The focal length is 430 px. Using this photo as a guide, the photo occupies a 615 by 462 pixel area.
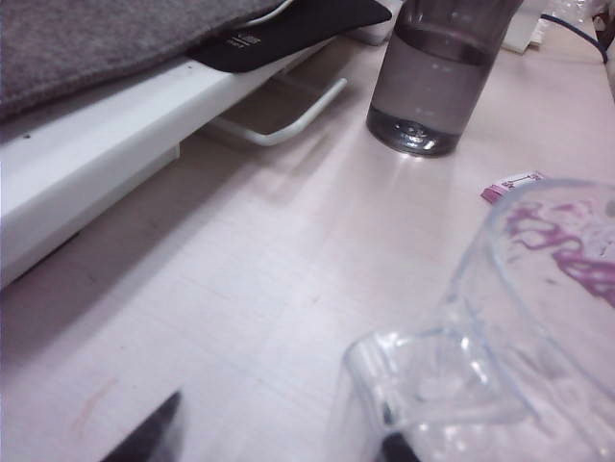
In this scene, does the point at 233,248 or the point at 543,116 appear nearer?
the point at 233,248

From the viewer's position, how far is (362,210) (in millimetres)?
250

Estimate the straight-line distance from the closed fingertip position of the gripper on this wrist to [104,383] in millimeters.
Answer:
87

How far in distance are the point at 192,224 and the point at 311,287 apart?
2.66 inches

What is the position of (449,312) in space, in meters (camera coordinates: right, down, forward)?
(0.062, 0.037, 0.204)

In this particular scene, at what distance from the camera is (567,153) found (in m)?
0.353

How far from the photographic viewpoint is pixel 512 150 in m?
0.339

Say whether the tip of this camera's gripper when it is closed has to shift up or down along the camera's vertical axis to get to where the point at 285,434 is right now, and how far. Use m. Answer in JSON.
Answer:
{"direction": "down", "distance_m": 0.031}

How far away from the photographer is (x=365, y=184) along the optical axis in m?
0.269

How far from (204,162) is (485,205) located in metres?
0.175

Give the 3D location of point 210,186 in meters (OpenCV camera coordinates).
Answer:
(-0.058, -0.025, 0.241)

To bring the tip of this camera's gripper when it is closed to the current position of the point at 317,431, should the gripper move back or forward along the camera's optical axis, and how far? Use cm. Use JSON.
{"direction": "forward", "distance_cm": 5.8}

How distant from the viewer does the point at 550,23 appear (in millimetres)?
673

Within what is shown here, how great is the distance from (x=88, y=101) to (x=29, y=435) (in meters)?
0.120

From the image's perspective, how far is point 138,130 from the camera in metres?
0.166

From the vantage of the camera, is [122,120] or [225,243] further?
[225,243]

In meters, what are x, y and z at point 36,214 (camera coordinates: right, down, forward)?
(-0.084, -0.005, 0.133)

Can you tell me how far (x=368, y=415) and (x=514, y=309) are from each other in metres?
0.100

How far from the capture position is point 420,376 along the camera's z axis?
175mm

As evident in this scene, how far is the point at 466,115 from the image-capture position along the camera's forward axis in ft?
0.977

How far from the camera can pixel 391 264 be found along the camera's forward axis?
0.222 metres

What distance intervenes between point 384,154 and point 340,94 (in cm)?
8.5

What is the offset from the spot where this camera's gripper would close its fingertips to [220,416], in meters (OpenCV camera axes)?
(-0.024, 0.025, 0.056)

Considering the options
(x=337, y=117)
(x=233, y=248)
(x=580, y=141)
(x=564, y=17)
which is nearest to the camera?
(x=233, y=248)

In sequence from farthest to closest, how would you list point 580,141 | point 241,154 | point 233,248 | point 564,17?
point 564,17 → point 580,141 → point 241,154 → point 233,248

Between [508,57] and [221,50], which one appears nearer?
[221,50]

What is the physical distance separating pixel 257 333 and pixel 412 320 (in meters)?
0.071
